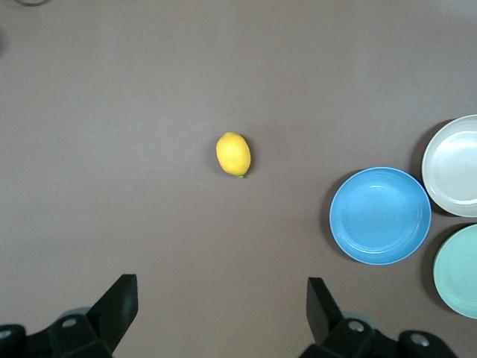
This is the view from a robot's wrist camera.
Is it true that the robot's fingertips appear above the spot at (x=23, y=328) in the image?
yes
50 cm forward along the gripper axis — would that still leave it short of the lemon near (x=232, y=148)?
no
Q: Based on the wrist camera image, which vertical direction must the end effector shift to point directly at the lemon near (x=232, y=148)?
up
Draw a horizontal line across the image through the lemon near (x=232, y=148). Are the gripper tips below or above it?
below
